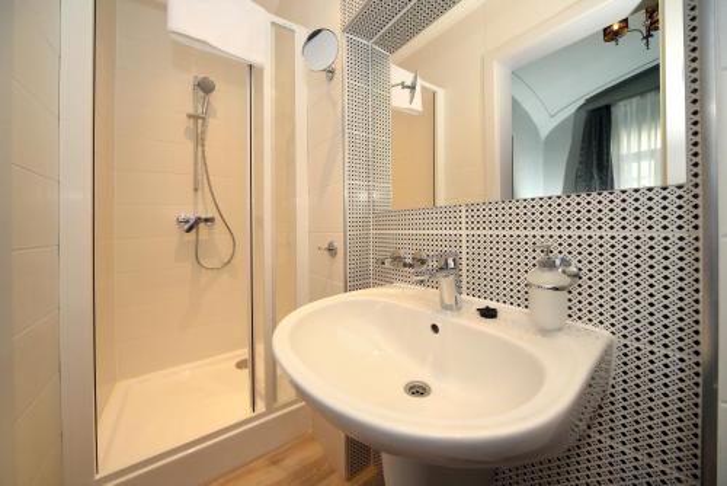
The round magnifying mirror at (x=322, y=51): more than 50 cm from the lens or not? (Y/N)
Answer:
Y
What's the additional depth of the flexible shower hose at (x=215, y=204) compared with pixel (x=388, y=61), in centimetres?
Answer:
72.4
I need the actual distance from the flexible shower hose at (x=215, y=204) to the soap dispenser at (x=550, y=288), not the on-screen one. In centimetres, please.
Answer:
177.2
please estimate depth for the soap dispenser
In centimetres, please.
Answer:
60.7
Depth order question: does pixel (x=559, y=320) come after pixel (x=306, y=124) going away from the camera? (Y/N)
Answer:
N
